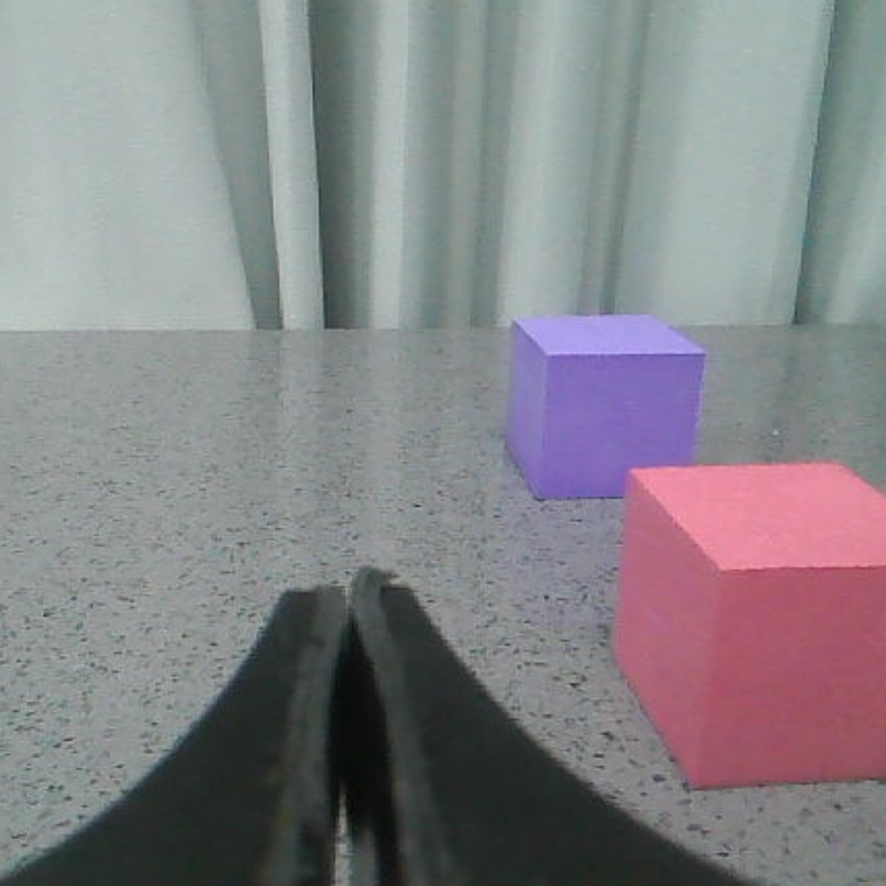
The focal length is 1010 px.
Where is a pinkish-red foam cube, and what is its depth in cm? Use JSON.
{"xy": [793, 609], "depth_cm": 23.0}
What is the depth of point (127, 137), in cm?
61.3
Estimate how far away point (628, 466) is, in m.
0.400
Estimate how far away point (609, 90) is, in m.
0.648
